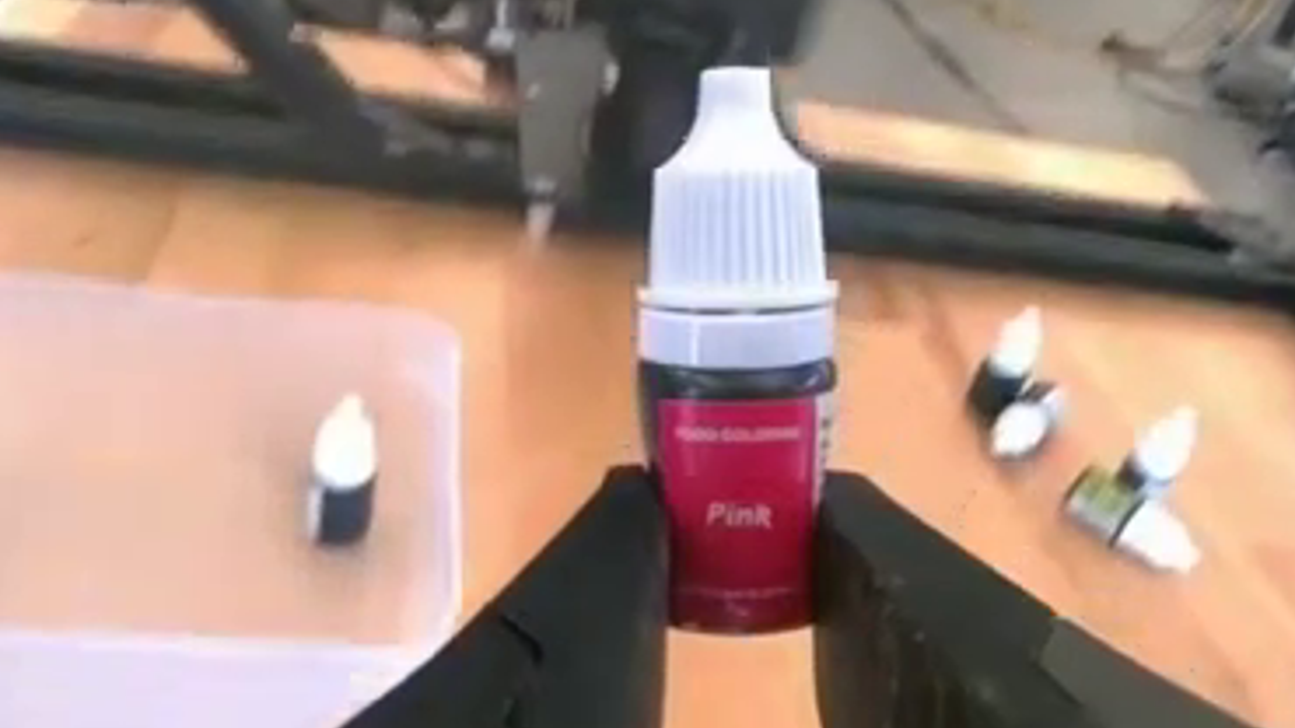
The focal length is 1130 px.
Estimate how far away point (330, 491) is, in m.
0.328
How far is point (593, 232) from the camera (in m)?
0.533
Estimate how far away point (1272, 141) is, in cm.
362.0
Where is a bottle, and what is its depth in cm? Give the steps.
Location: (736, 299)
Edge pixels: (738, 68), (738, 631)
Span in pixels = 631 − 68 = 563 px
Actual span ≈ 5.1 cm
Depth = focal length × actual span ÷ span in pixels = 1130 × 5.1 ÷ 563 = 10.2 cm
